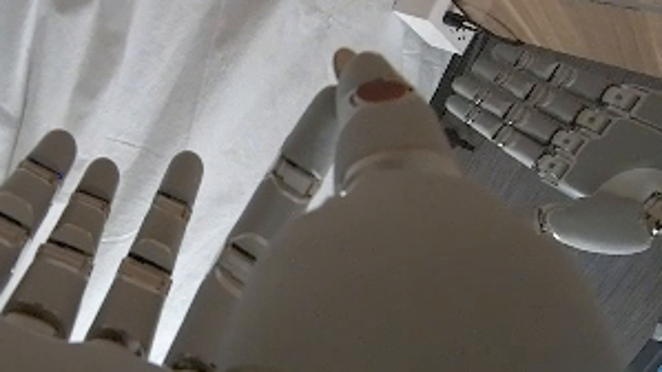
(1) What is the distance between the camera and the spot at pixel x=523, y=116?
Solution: 50.0 cm
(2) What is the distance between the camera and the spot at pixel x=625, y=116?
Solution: 46.7 cm
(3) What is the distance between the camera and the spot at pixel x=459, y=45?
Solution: 96.7 cm
